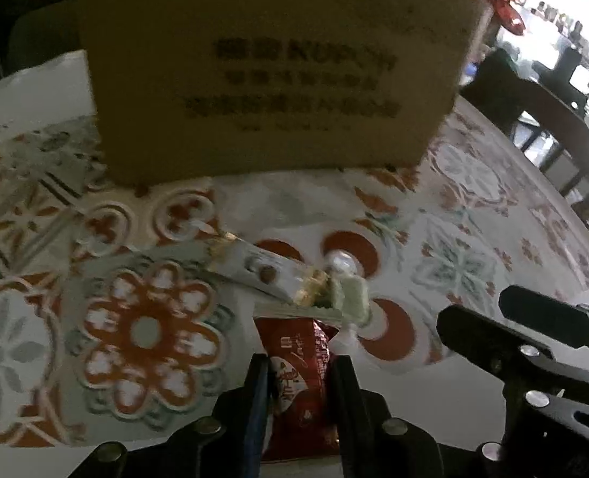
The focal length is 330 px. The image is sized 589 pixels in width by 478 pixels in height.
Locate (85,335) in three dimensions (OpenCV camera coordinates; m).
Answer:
(-0.099, 0.043, 0.129)

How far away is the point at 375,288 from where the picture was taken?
6.71 inches

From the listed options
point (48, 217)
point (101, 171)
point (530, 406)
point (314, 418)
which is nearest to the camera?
point (530, 406)

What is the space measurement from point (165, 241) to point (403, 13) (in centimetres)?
18.2

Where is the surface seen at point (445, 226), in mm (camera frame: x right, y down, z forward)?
(104, -11, 213)

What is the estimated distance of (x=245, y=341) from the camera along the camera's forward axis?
0.462ft

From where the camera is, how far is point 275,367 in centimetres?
10.9

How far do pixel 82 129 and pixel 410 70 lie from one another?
0.876 feet

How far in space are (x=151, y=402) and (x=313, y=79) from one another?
7.06 inches

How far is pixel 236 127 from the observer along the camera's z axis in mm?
183

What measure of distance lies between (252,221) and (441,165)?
181mm

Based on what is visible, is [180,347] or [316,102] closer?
[180,347]

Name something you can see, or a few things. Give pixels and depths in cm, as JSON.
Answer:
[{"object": "pale green wrapped snack", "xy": [348, 298], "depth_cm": 15.1}, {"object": "brown cardboard box", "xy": [272, 72], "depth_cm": 16.1}, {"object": "red snack packet", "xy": [299, 389], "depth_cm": 10.2}]

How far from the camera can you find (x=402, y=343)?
0.492 ft

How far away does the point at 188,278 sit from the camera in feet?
0.519

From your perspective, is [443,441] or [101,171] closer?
[443,441]

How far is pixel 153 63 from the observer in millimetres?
137

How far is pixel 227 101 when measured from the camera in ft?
0.552
